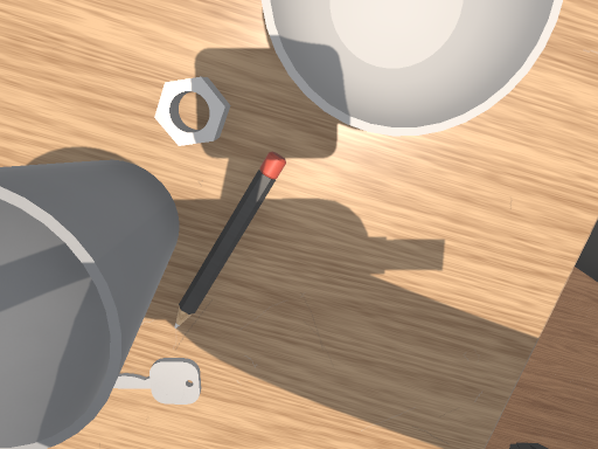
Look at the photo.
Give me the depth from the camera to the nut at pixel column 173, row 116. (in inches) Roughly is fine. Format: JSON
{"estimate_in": 8}

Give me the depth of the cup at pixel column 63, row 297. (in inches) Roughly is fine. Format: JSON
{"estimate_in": 8}

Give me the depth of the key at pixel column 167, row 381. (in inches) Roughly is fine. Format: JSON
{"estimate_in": 9}

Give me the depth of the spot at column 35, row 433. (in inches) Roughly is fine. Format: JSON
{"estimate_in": 5}

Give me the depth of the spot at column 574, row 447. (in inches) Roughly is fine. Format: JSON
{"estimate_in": 51}

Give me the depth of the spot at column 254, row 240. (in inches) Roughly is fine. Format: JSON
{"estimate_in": 9}

